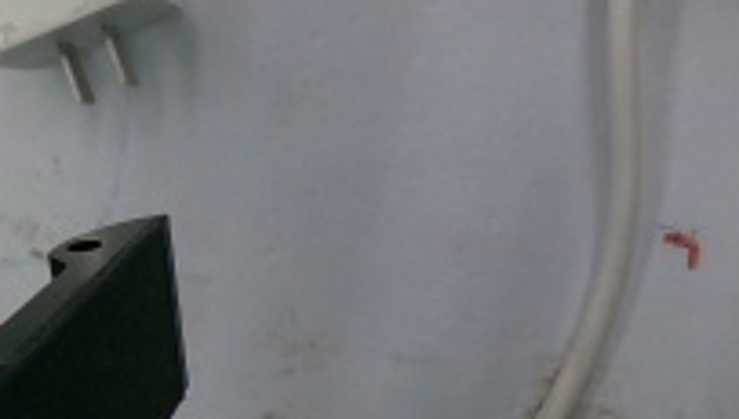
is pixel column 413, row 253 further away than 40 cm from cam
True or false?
False.

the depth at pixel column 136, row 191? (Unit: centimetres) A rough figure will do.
23 cm.

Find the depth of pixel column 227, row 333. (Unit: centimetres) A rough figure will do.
22 cm.

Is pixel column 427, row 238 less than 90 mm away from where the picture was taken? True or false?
False.

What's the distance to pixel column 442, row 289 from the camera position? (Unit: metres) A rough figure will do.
0.21 m.

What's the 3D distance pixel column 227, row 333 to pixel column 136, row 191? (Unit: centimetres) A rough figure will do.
5 cm.

